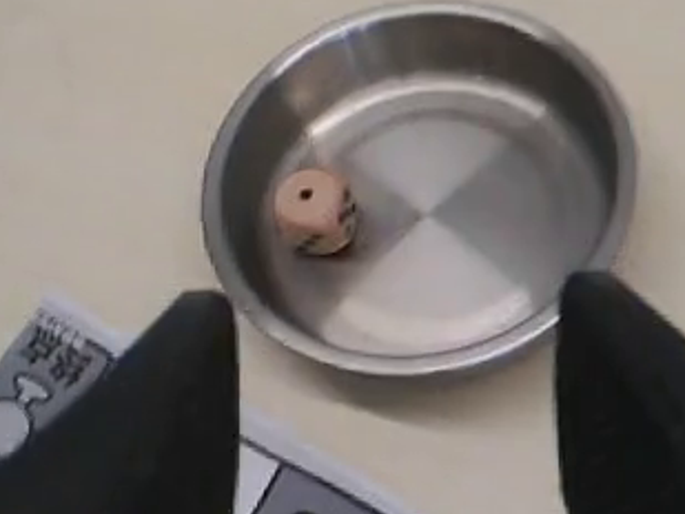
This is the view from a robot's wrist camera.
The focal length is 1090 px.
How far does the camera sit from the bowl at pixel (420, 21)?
~48.7 cm
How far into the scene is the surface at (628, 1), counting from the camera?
~51.4 cm
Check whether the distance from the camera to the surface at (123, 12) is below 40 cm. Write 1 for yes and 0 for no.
0
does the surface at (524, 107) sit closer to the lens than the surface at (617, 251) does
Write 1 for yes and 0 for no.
0
